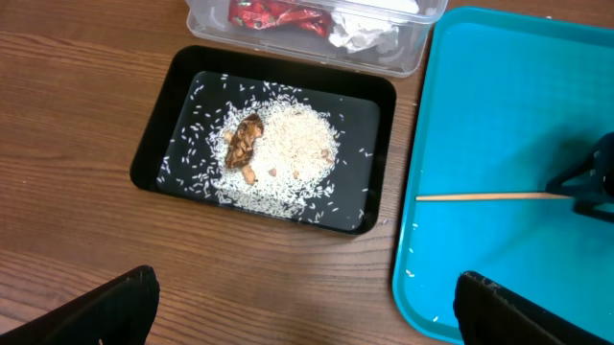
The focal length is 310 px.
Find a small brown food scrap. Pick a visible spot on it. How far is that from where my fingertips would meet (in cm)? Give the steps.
Where the fingertips would meet: pixel (304, 283), depth ~ 9.5 cm
Small brown food scrap: pixel (250, 129), depth ~ 36.7 cm
Ahead = object depth - fingertip depth = 36.7 - 9.5 = 27.2 cm
Right of the fingertips ~ -6.6 cm
Down from the fingertips ~ -8.5 cm
Straight-line distance = sqrt(ahead**2 + right**2 + down**2) = sqrt(27.2**2 + (-6.6)**2 + (-8.5)**2) = 29.3 cm
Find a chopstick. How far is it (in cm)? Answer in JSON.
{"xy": [484, 195], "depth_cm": 35.3}
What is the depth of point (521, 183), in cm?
35.6
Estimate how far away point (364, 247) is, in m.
0.34
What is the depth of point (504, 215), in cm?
34.7
